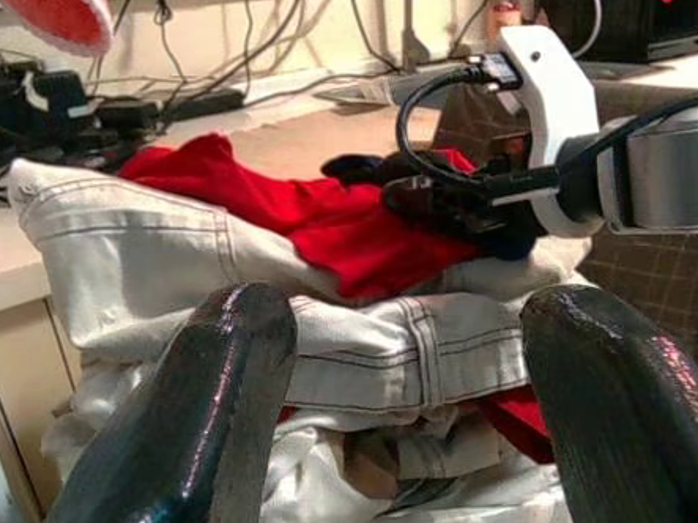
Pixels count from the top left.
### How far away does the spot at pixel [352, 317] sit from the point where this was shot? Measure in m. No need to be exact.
~0.34 meters.

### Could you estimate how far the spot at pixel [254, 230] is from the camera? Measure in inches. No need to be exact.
~15 inches.

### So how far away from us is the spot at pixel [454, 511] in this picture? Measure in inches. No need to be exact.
~15 inches.

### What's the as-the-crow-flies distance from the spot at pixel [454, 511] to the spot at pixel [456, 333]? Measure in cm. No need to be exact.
~11 centimeters.

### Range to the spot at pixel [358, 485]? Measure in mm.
~356 millimeters.

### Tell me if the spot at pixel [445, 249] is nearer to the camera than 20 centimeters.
No.

